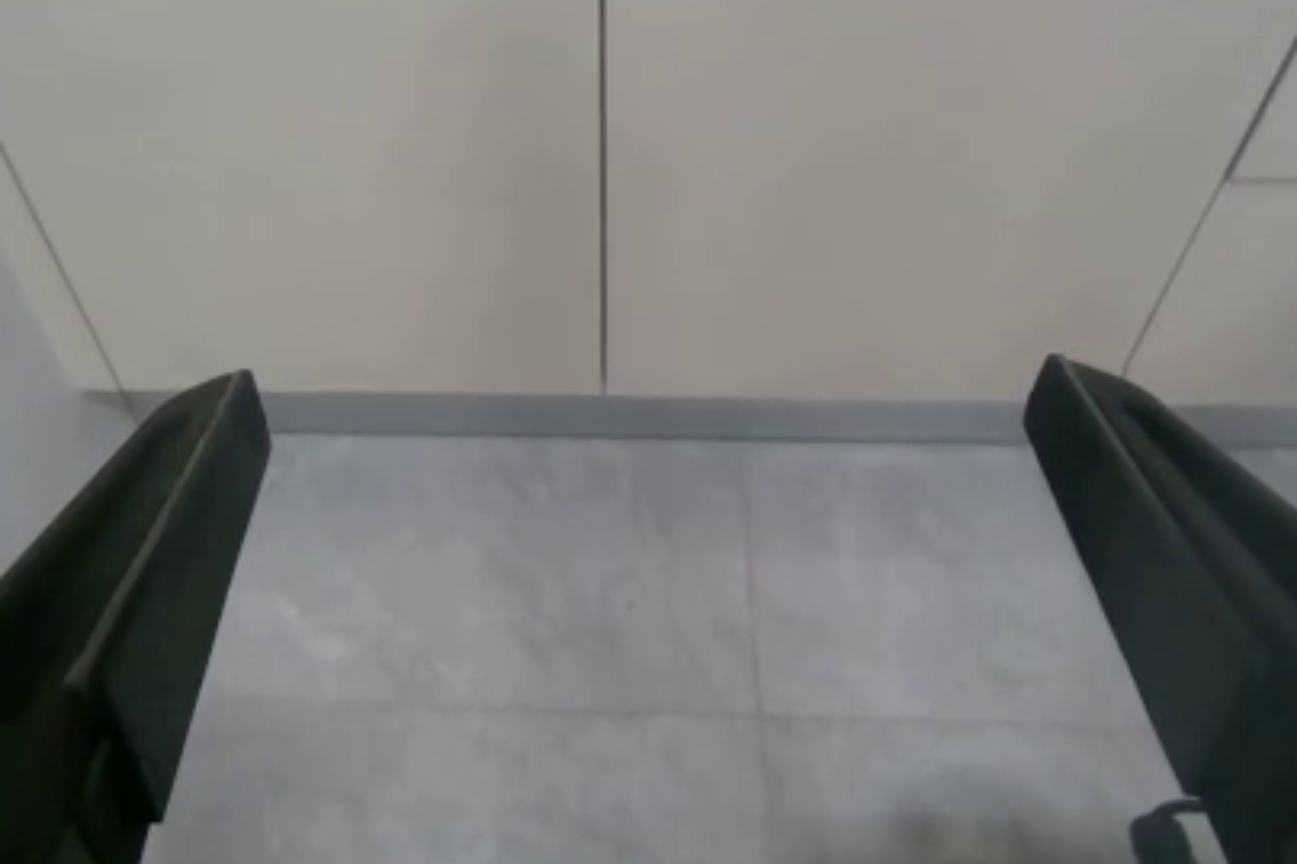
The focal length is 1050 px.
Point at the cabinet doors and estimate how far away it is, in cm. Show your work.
Position in the image: (900, 78)
Endpoints: (608, 126), (1244, 126)
Size in the image = 1244 − 608 = 636 px
Physical size ≈ 41.8 cm
Depth = focal length × physical size / size in the image = 1050 × 41.8 / 636 = 69.0 cm
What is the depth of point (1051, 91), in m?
0.664
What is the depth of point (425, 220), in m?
0.757
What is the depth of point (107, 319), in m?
0.841
